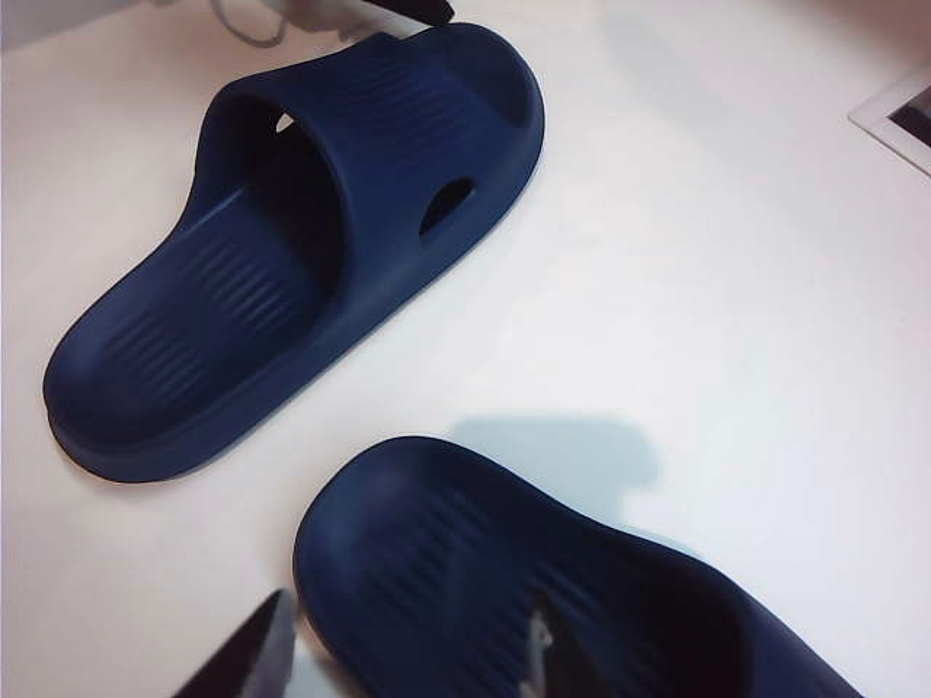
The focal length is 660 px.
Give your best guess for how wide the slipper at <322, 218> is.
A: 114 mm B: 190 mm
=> A
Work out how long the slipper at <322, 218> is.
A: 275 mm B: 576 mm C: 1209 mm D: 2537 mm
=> A
